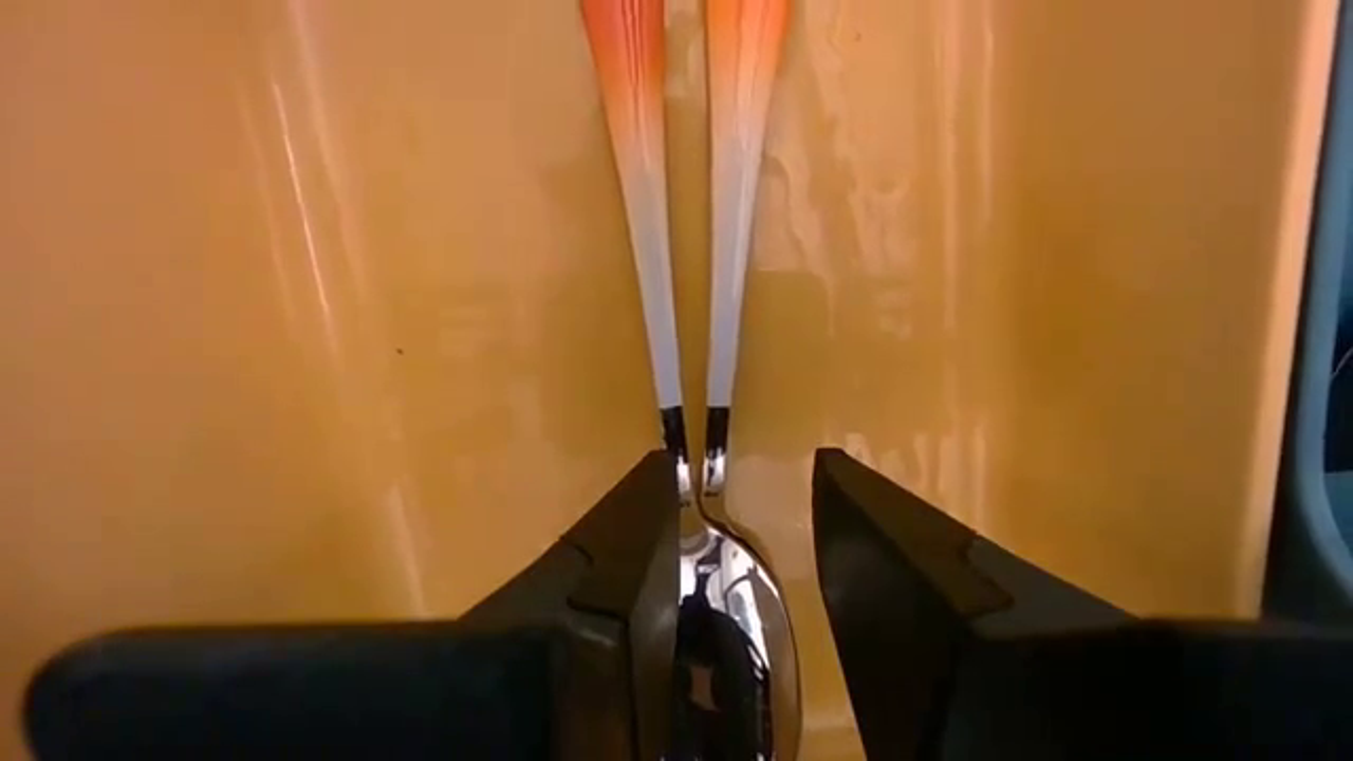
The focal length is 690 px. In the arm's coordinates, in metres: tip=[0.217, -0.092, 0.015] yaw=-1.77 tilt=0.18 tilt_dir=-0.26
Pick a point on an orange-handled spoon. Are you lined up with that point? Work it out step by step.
Orange-handled spoon: pixel (643, 233)
Where the gripper would land: (733, 471)
Error right in the picture ≈ -0.016 m
Error up in the picture ≈ 0.041 m
Picture right, in the arm's axes = (cos(yaw), sin(yaw)) = (cos(-1.77), sin(-1.77)) = (-0.198, -0.980)
Picture up, in the arm's axes = (-sin(yaw), cos(yaw)) = (0.980, -0.198)
Move = error right × picture right + error up × picture up = -0.016 × (-0.198, -0.980) + 0.041 × (0.980, -0.198) = (0.043, 0.008) m
Goal = tip + move = (0.217, -0.092) + (0.043, 0.008) = (0.260, -0.084) m
Length of the move = √(0.043² + 0.008²) = 0.044 m
Lined up (within 0.02 m)? 0.044 ≥ 0.02, so no
